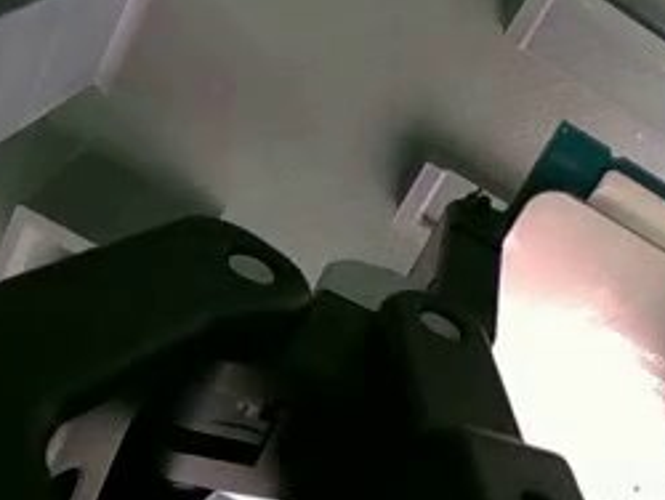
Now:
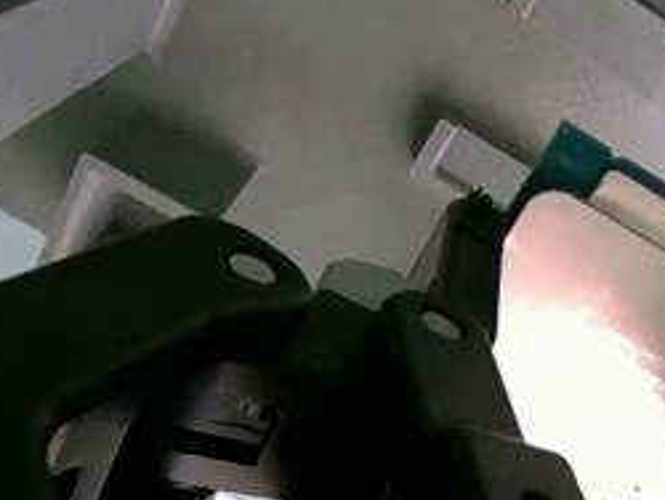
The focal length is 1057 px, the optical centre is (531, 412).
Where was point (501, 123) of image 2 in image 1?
[495, 165]
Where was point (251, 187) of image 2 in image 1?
hidden
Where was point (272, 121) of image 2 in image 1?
[239, 161]
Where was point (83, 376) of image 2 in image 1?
on the gripper
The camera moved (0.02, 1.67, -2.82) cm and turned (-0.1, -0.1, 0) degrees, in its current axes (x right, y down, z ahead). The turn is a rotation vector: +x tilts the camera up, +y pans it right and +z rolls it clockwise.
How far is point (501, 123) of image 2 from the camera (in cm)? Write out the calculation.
In image 1: (495, 165)
Lens distortion: small
Corrected for the turn = (495, 165) rotated by (0.1, 0.1, 0) degrees = (497, 163)
Shift in y = 163 - 123 = 40 px
Pixels from centre = 163 - 412 = -249 px
Depth = (focal length * move down - pixels from centre * move ahead) / shift = (1057 * 1.67 - (-249) * (-2.82)) / 40 = (1765.19 - 702.18) / 40 = 1063.01 / 40 = 26.6 cm
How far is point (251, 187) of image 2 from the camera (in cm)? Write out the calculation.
In image 1: hidden, so can't triangulate
Estimated depth: about 27.2 cm
